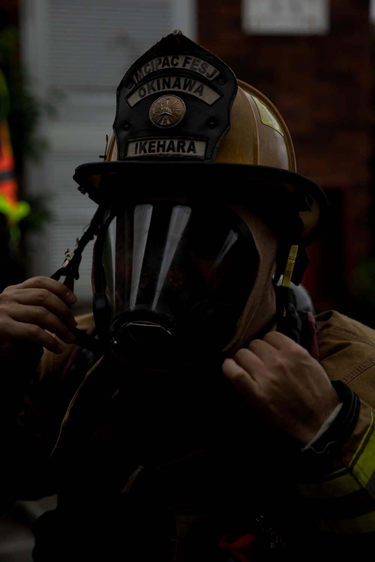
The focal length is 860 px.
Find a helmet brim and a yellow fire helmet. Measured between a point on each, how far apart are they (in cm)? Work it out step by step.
Helmet brim: at (210, 186), depth ≈ 99.8 cm
Yellow fire helmet: at (204, 144), depth ≈ 99.0 cm
Offset across the image ≈ 4.8 cm
Depth offset = 99.8 − 99.0 = 0.8 cm
Distance = √(offset across the image² + depth offset²) = √(4.8² + 0.8²) = 4.9 cm
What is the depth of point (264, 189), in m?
1.03
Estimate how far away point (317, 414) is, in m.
0.88
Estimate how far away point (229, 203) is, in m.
1.01
